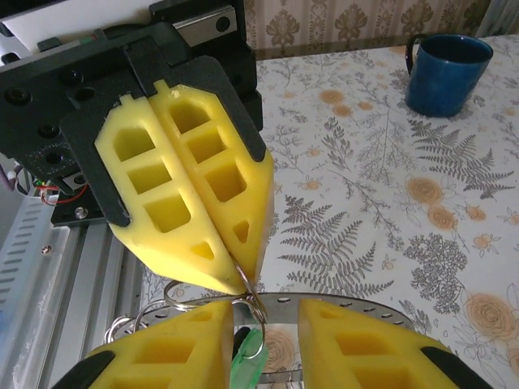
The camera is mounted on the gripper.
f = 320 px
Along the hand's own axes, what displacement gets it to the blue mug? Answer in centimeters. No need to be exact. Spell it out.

twenty-four centimetres to the right / five centimetres up / thirty-five centimetres forward

